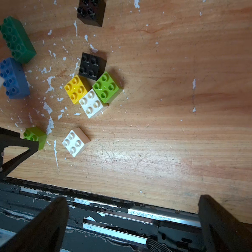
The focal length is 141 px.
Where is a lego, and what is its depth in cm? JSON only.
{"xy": [91, 102], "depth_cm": 22.2}
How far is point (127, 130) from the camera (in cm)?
22.8
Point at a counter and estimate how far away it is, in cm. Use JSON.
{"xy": [219, 87], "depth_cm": 18.6}
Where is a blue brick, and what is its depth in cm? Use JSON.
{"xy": [13, 78], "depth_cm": 25.3}
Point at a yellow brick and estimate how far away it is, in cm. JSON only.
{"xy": [75, 89], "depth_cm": 22.8}
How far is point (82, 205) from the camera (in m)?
0.277
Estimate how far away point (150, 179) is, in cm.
22.8
